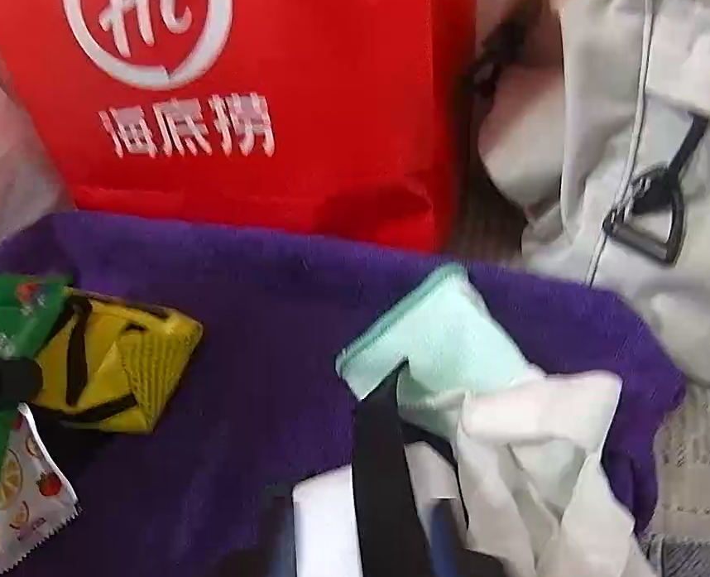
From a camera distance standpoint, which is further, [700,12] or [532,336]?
[532,336]

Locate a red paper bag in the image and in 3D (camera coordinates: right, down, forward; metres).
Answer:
(227,26), at (-0.049, -0.104, 0.177)

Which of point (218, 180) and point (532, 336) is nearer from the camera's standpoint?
point (532, 336)

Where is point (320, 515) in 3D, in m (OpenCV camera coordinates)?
(-0.010, 0.067, 0.141)

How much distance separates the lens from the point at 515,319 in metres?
0.205

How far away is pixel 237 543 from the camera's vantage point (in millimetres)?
167

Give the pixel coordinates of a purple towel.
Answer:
(235, 349)

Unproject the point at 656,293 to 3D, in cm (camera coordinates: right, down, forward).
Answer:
(12.3, -0.3, 18.4)

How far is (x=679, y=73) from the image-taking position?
14.7 centimetres

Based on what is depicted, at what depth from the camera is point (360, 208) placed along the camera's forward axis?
0.226m

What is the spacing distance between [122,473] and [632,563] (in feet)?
0.642

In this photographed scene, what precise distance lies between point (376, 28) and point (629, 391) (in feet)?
0.518

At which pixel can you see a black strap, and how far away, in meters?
[392, 523], 0.123 meters

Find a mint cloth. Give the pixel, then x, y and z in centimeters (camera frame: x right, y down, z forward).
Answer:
[442,333], at (3.3, 1.6, 18.9)

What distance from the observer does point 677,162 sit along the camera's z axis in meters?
0.163

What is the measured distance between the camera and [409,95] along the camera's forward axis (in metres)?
0.184

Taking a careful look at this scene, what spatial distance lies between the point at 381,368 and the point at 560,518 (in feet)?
0.313

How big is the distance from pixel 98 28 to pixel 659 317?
0.271 m

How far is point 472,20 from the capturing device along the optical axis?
0.226m

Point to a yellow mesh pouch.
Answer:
(136, 358)

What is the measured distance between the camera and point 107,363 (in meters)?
0.201

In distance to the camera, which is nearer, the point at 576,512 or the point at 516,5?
the point at 576,512
